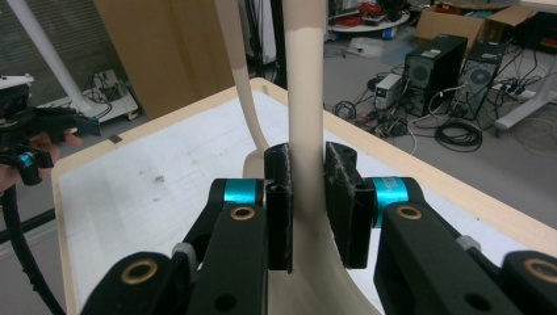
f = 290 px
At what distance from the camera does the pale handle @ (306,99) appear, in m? approx. 0.10 meters
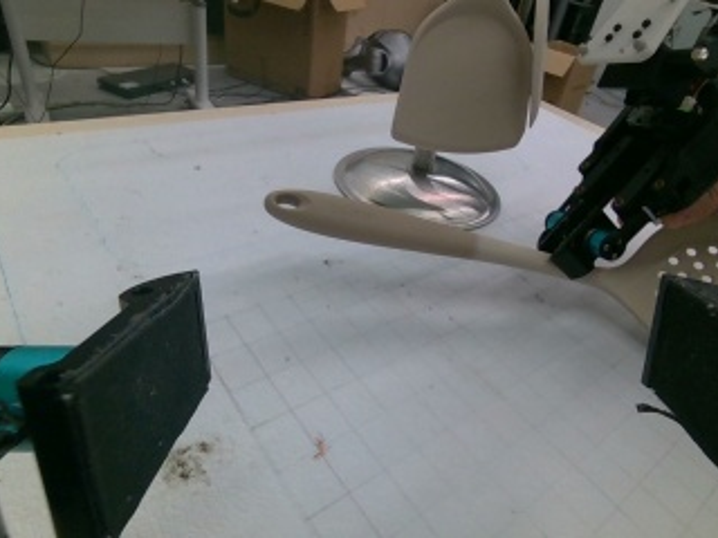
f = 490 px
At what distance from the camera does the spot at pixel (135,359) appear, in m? approx. 0.07 meters
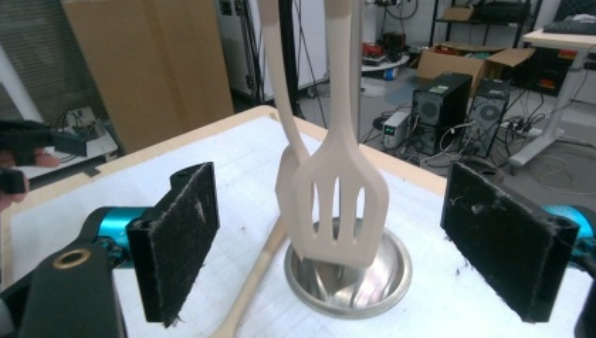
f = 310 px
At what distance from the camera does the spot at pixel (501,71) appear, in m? approx. 2.19 meters
